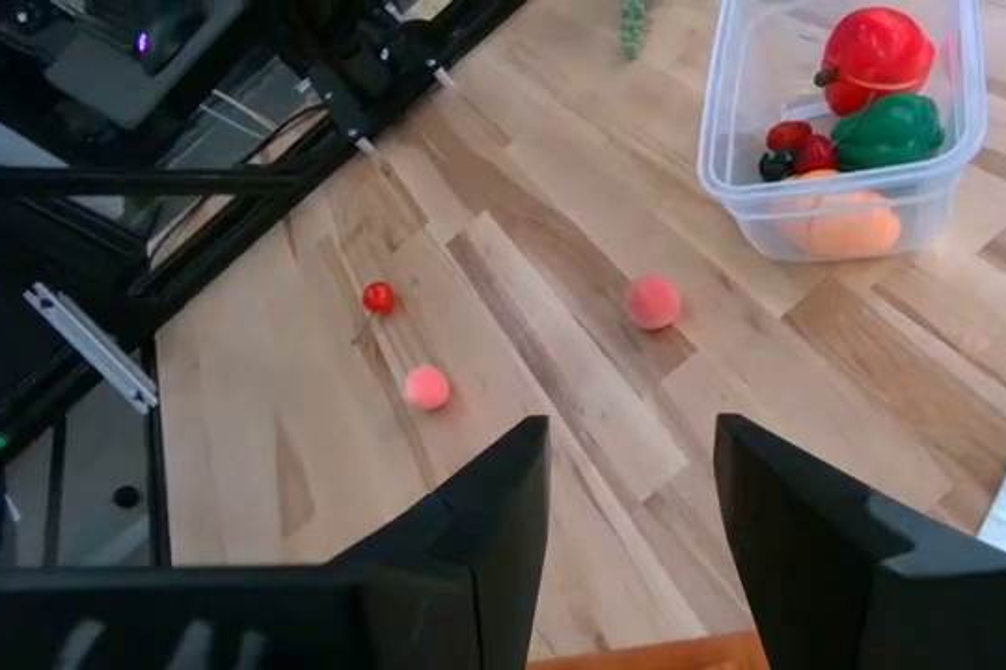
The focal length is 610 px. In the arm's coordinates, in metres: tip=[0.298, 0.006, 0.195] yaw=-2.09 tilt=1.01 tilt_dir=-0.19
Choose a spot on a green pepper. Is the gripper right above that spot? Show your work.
Green pepper: pixel (893, 136)
Going straight down, the gripper lands at: (826, 608)
Error right in the image ~ 0.084 m
Error up in the image ~ 0.210 m
Image right, in the arm's axes = (cos(yaw), sin(yaw)) = (cos(-2.09), sin(-2.09)) = (-0.496, -0.868)
Image up, in the arm's axes = (-sin(yaw), cos(yaw)) = (0.868, -0.496)
Move = error right * image right + error up * image up = 0.084 * (-0.496, -0.868) + 0.210 * (0.868, -0.496) = (0.141, -0.177) m
Target = tip + move = (0.298, 0.006) + (0.141, -0.177) = (0.439, -0.171) m
Length of the move = sqrt(0.141**2 + (-0.177)**2) = 0.226 m
Lined up (within 0.02 m)? 0.226 >= 0.02, so no
